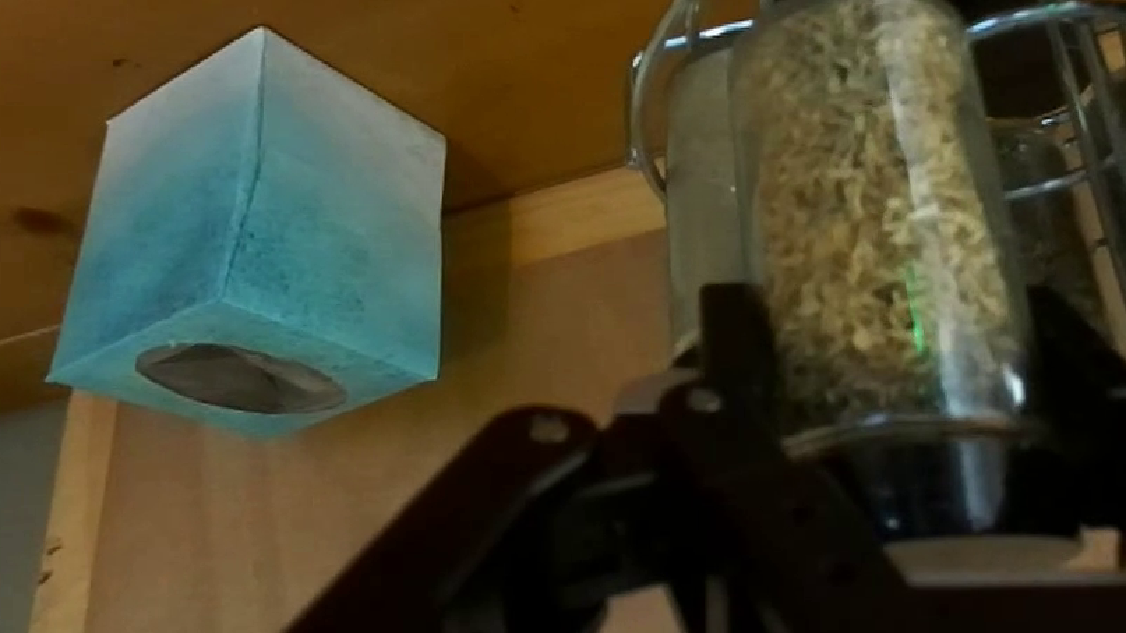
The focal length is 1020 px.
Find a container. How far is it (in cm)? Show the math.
Pixel: (876, 218)
Opposite edges: (746, 234), (1001, 195)
Size in the image = √((1001 - 746)² + (234 - 195)²) = 258 px
Real size ≈ 3.9 cm
Depth = focal length × real size / size in the image = 1020 × 3.9 / 258 = 15.4 cm
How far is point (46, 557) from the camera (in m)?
0.588
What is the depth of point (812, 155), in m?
0.155
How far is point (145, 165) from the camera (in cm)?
44.8
